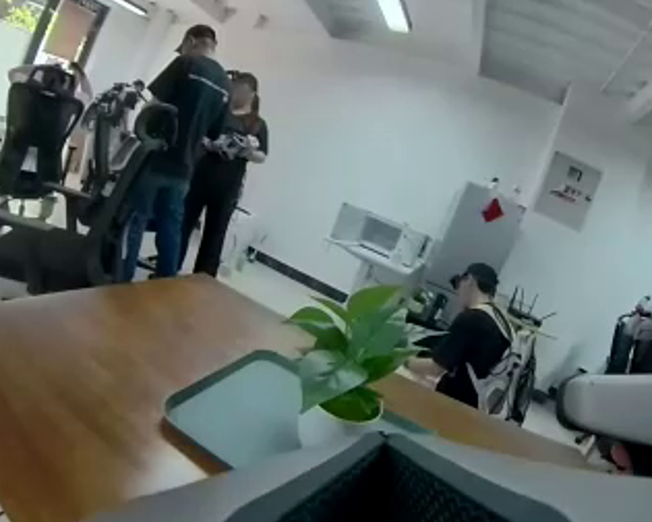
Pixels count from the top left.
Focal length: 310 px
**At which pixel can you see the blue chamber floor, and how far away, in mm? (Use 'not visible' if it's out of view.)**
not visible

**Which is nearer in depth, the point at x=541, y=73 or the plant? Reply in plain English. (Use 'not visible' if it's out of view.)**
The plant, by the look of it.

